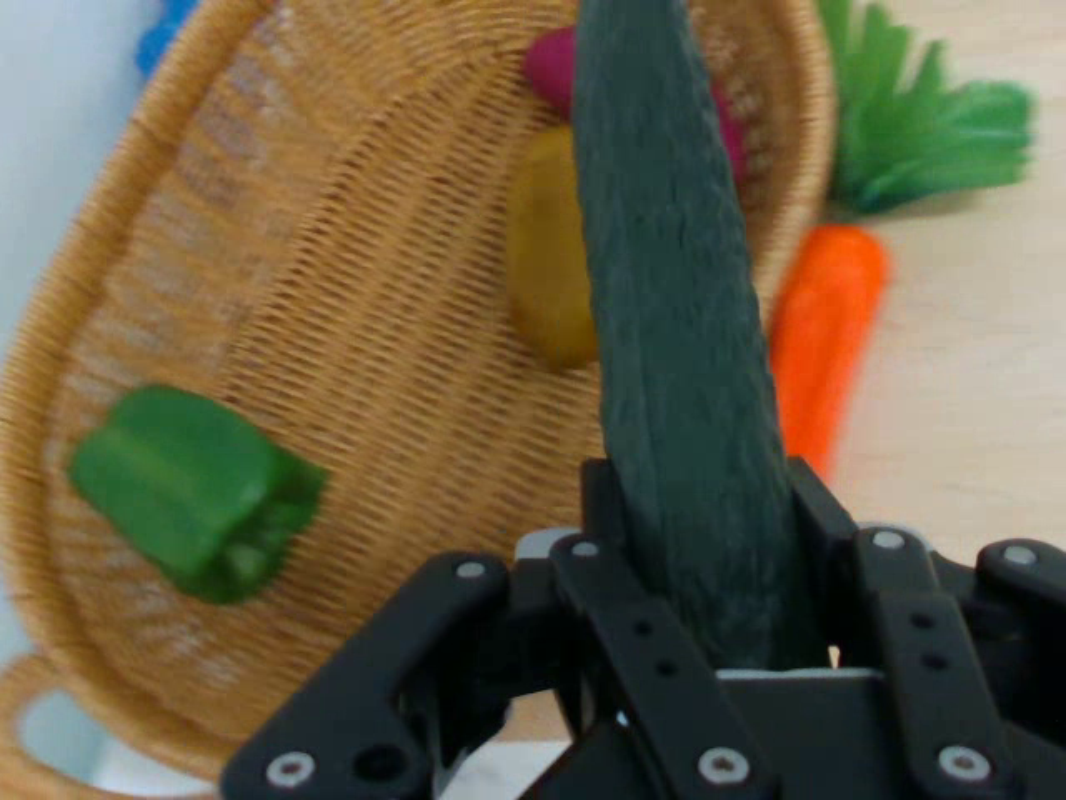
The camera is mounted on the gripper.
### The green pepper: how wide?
I'd say 5.9 cm.

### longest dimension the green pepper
Best guess, 8.4 cm.

